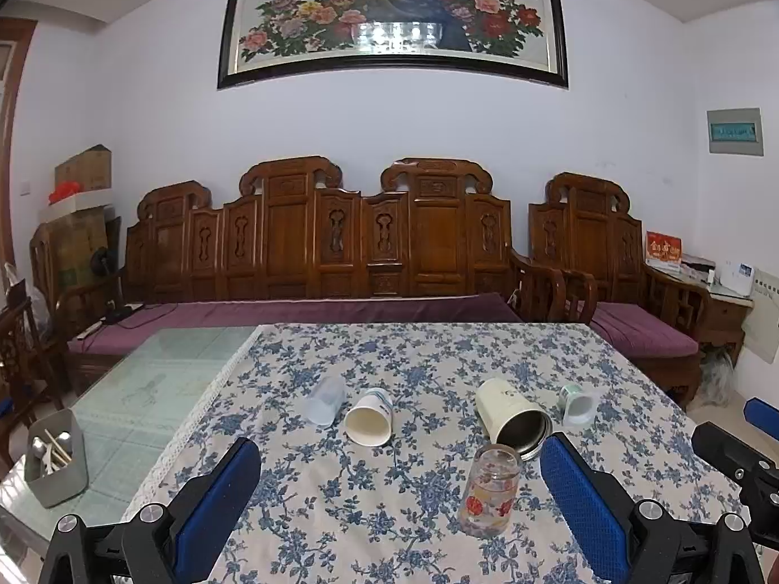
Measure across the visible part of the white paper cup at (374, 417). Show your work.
Real size ≈ 7.0 cm
Edges: (345, 417), (392, 417)
Size in the image = 392 - 345 = 47 px
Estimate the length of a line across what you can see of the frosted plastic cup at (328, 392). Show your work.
Real size ≈ 9.0 cm
Edges: (312, 422), (337, 376)
Size in the image = √((337 - 312)² + (422 - 376)²) = 52 px
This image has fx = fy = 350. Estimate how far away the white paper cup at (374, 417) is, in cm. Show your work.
Depth = focal length · real size / size in the image = 350 · 7.0 / 47 = 52.1 cm
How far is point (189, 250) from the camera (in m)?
1.546
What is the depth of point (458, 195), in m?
1.522
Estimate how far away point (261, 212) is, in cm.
152.0
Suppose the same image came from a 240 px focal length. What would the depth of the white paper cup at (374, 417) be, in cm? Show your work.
Depth = focal length · real size / size in the image = 240 · 7.0 / 47 = 35.7 cm
